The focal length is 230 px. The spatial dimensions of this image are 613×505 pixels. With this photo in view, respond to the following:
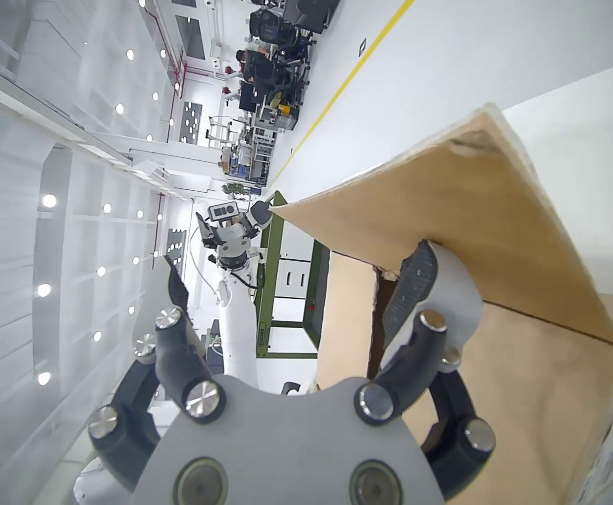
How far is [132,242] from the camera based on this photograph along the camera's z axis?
601.3 centimetres

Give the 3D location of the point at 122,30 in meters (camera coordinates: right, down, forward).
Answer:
(-3.619, -4.395, 4.204)

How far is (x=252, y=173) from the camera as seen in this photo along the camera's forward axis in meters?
5.83

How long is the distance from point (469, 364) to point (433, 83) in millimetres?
1518

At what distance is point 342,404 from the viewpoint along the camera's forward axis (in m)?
0.06

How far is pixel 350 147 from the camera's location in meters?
2.00

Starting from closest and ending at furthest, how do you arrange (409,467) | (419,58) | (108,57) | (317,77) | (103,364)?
(409,467) < (419,58) < (317,77) < (108,57) < (103,364)

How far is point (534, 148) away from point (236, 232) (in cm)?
45.3

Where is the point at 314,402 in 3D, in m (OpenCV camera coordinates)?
(0.004, 0.042, 0.059)

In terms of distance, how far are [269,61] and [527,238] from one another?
442.0 centimetres

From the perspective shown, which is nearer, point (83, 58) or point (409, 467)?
point (409, 467)

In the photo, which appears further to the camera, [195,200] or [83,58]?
[195,200]

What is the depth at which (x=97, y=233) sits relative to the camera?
15.822 ft

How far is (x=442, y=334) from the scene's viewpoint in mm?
69

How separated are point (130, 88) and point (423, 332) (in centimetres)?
715.0

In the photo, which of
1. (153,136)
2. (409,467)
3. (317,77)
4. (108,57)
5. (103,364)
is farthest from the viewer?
(153,136)

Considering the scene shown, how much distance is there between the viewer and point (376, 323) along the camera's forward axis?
0.24m

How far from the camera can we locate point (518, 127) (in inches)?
9.67

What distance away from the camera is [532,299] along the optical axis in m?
0.10

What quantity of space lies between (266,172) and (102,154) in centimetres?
346.2

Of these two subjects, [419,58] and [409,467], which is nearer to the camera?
[409,467]

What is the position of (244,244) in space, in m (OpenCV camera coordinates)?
(-0.114, 0.001, 0.470)

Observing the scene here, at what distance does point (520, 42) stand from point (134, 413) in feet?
4.50
